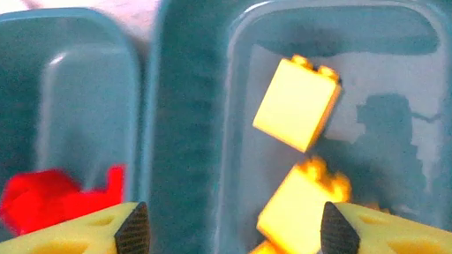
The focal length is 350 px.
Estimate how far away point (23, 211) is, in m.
0.25
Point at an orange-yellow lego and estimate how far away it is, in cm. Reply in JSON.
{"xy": [302, 94], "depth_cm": 18.2}
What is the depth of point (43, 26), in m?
0.24
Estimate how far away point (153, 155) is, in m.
0.18
